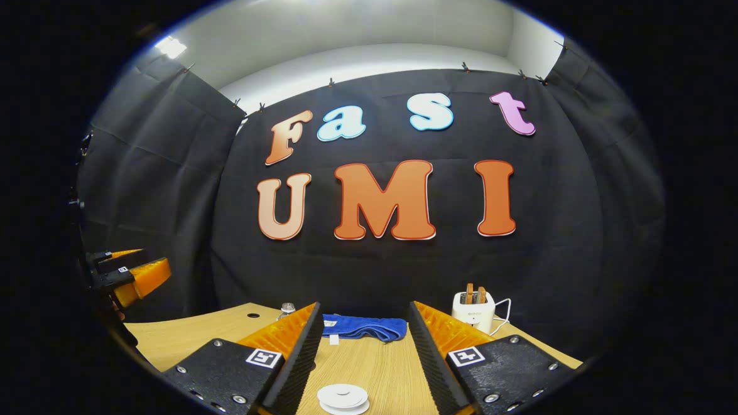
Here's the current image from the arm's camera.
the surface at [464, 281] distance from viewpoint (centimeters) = 55.7
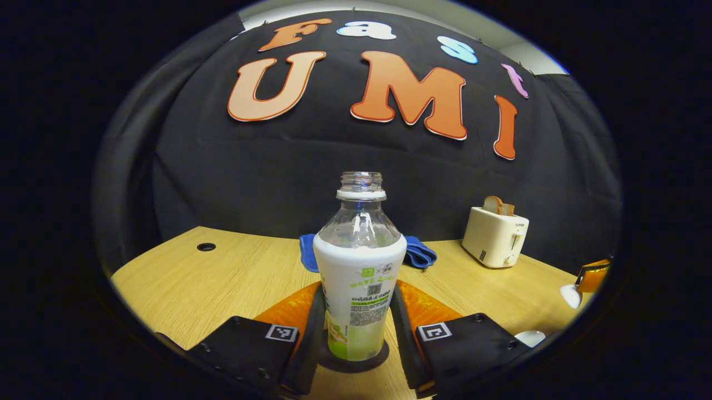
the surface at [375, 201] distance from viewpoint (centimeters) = 9.7
